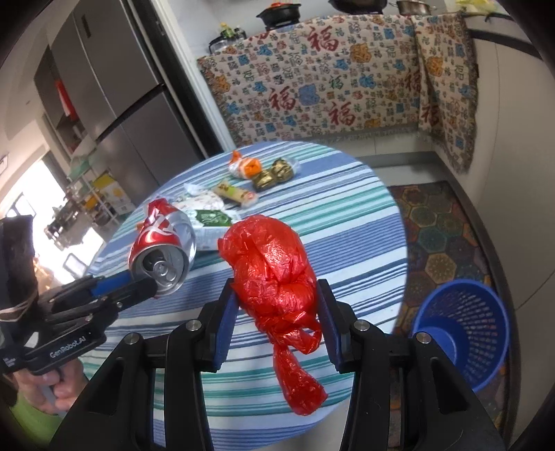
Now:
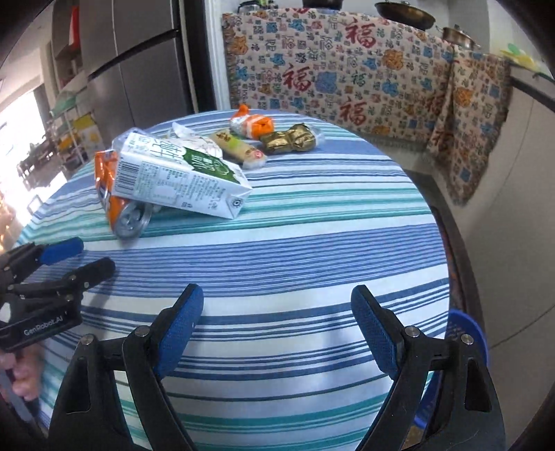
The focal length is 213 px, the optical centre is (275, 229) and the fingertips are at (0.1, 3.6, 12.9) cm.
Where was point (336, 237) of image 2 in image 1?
[309, 245]
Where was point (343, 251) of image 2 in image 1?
[314, 255]
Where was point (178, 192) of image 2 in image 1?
[198, 241]
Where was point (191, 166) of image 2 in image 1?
[202, 223]
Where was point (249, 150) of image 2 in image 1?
[243, 194]
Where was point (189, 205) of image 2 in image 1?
[207, 247]
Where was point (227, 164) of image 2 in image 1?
[226, 213]
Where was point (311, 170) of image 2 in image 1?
[292, 196]
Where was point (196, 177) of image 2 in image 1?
[206, 230]
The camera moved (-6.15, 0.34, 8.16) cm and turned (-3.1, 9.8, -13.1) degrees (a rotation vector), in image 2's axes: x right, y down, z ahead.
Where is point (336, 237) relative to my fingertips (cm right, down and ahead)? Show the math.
Match in image 1: (309, 245)
Lens distortion: small
With the camera's turn undone = (309, 245) rotated by (3.1, -9.8, 13.1) degrees = (269, 236)
Disparity in x = 269 − 336 = -67 px
Pixels from centre = 269 − 275 = -6 px
Depth = (focal length × move right − pixels from centre × move ahead) ÷ disparity = (213 × (-6.15) − (-6) × 8.16) ÷ (-67) = (-1309.95 − (-48.96)) ÷ (-67) = -1260.99 ÷ (-67) = 18.8 cm
Right of the camera = (x − centre x) × depth ÷ focal length = (336 − 275) × 18.8 ÷ 213 = 5.4 cm
Down from the camera = (y − centre y) × depth ÷ focal length = (237 − 229) × 18.8 ÷ 213 = 0.7 cm
Offset = (right, down, depth) − fingertips = (5.4, 0.7, 18.8) − (0.1, 3.6, 12.9) = (5.3, -2.9, 5.9) cm
Between the fingers? no
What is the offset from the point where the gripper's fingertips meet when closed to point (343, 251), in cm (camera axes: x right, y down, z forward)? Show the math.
Match in image 1: (314, 255)
Lens distortion: small
With the camera's turn undone = (314, 255) rotated by (3.1, -9.8, 13.1) degrees = (272, 247)
Disparity in x = 272 − 343 = -71 px
Pixels from centre = 272 − 275 = -3 px
Depth = (focal length × move right − pixels from centre × move ahead) ÷ disparity = (213 × (-6.15) − (-3) × 8.16) ÷ (-71) = (-1309.95 − (-24.48)) ÷ (-71) = -1285.47 ÷ (-71) = 18.1 cm
Right of the camera ≈ 6.1 cm
Down from the camera ≈ 2.0 cm
Offset = (right, down, depth) − fingertips = (6.1, 2.0, 18.1) − (0.1, 3.6, 12.9) = (6.0, -1.6, 5.2) cm
Between the fingers? no
